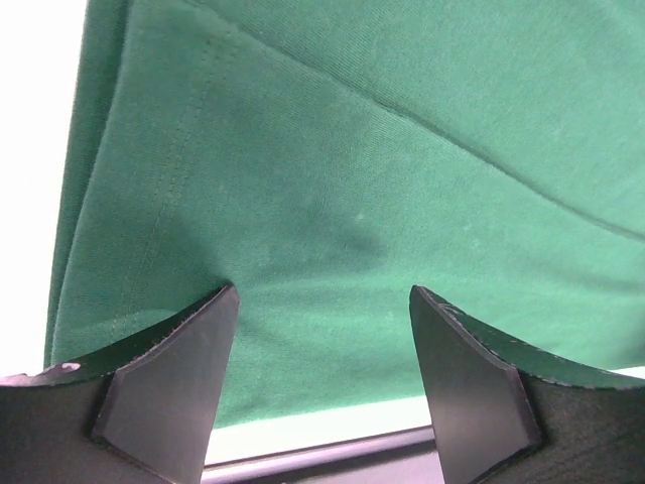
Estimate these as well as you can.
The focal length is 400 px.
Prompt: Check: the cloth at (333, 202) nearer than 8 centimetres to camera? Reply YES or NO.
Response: NO

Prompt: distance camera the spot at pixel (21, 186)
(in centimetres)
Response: 10.2 centimetres from the camera.

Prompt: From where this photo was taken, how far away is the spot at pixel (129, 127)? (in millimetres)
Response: The depth is 102 millimetres.

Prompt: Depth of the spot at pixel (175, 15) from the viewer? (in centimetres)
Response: Maybe 9.1 centimetres.

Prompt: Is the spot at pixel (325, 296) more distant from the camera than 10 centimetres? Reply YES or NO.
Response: YES

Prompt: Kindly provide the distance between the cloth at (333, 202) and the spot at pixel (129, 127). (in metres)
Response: It comes to 0.069 metres.

